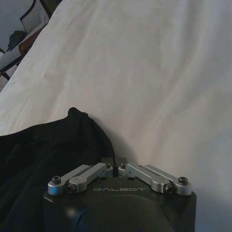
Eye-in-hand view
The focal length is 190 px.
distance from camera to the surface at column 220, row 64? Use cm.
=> about 21.1 centimetres
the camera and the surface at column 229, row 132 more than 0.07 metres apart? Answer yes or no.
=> yes
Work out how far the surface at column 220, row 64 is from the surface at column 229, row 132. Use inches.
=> about 3.3 inches
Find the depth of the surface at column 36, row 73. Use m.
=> about 0.566 metres
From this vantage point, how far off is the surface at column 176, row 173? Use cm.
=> about 17.2 centimetres
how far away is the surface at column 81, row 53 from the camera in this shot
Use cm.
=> about 46.0 centimetres
